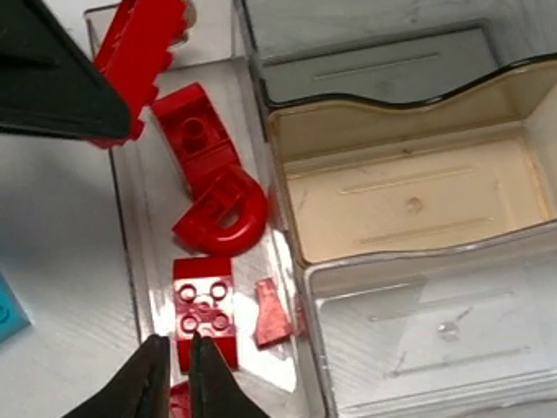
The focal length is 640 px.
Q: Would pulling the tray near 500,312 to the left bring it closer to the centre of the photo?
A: yes
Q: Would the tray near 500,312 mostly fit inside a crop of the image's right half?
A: yes
